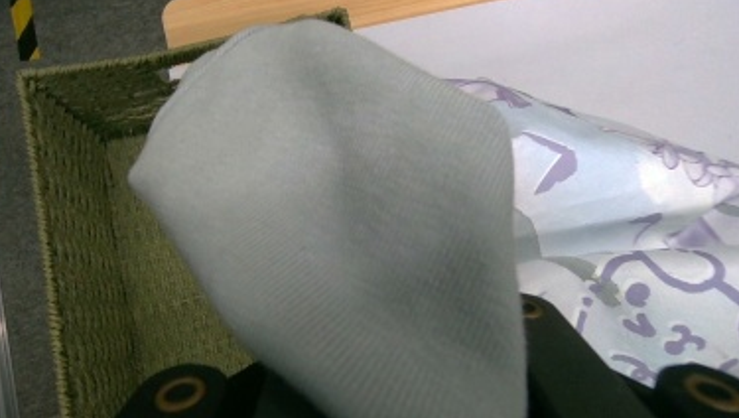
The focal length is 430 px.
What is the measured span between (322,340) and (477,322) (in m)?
0.023

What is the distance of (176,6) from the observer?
0.484 m

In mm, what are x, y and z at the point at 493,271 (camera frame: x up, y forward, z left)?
(-9, 63, -18)

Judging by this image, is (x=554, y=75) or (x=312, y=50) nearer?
(x=312, y=50)

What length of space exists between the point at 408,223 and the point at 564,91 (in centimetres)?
48.8

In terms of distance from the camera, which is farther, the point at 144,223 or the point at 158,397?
the point at 144,223

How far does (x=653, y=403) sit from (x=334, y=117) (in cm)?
6.8

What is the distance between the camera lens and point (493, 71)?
0.481 metres

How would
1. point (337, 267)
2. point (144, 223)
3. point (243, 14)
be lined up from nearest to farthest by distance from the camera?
point (337, 267)
point (144, 223)
point (243, 14)

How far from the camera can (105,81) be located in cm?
35.6

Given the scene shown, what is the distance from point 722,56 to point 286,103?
2.062 feet

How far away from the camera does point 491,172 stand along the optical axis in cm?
6.6

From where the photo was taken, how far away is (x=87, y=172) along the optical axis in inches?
15.12

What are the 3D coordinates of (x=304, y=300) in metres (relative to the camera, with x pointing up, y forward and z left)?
(-0.014, 0.063, 0.010)

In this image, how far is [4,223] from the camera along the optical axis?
1.083 m

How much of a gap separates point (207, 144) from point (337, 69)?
0.026 meters

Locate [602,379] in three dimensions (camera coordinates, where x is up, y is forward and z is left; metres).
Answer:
(-0.026, 0.065, -0.035)

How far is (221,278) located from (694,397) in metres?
0.073

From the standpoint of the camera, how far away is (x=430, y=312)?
62mm

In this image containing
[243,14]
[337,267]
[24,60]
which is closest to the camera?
[337,267]

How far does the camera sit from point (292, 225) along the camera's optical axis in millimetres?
67

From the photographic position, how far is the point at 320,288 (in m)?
0.064
